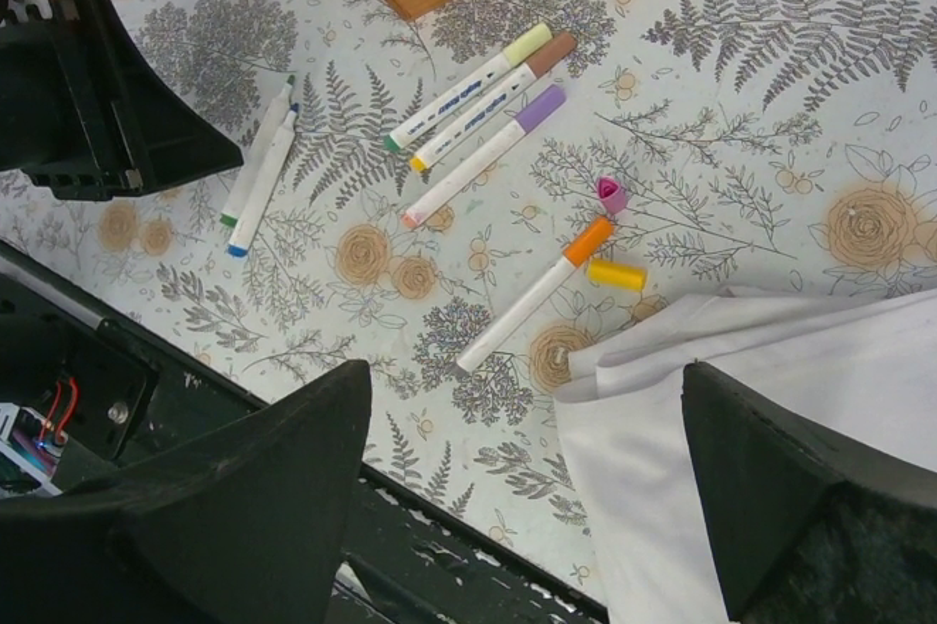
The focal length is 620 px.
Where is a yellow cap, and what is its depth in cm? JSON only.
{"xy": [615, 274], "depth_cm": 33.3}
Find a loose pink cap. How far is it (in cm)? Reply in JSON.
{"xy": [613, 193], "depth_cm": 32.1}
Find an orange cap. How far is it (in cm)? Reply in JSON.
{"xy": [586, 243], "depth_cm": 34.0}
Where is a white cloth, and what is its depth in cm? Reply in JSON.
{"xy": [844, 396], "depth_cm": 27.5}
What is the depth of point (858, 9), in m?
0.32
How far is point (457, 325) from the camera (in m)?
0.37
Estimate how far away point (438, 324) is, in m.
0.37
